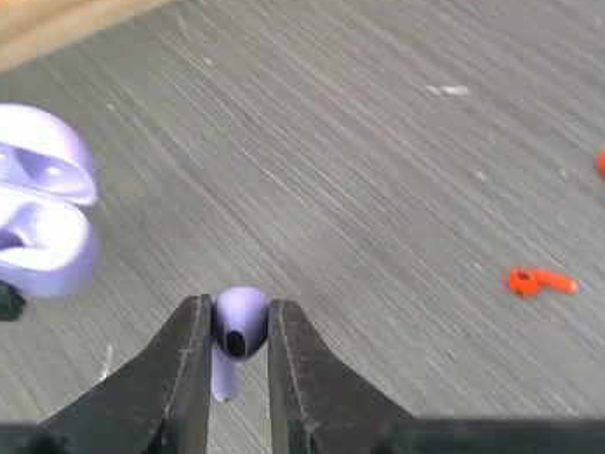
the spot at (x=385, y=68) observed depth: 0.428 meters
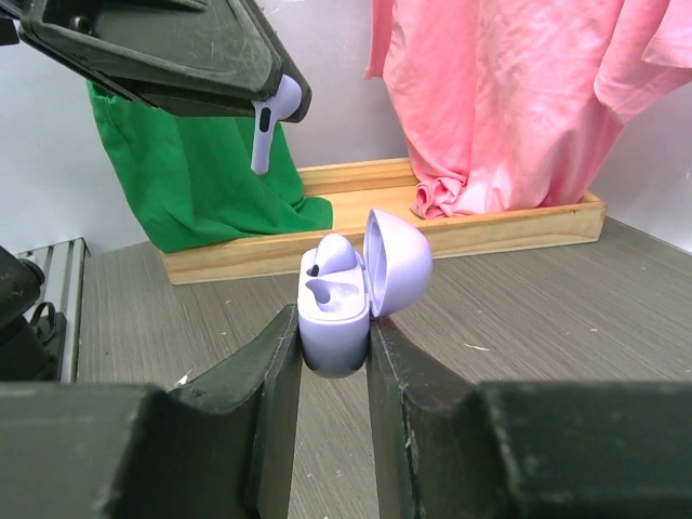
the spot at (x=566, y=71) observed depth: 0.454 meters
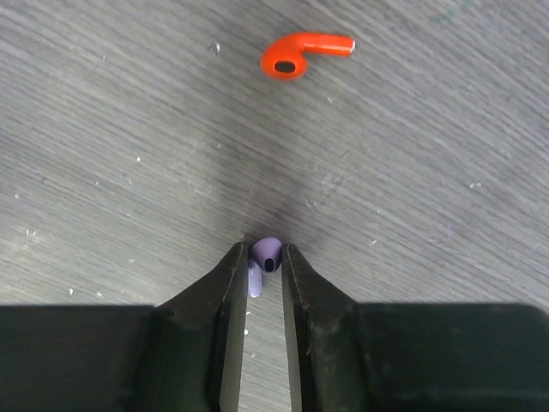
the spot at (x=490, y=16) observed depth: 0.115 meters
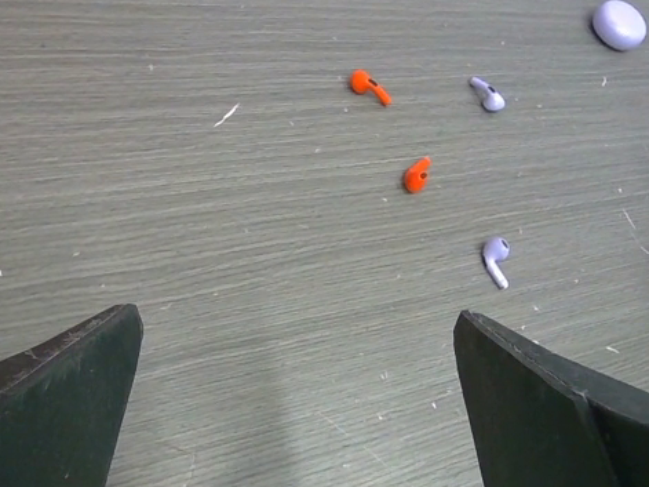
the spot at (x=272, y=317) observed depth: 0.296 meters
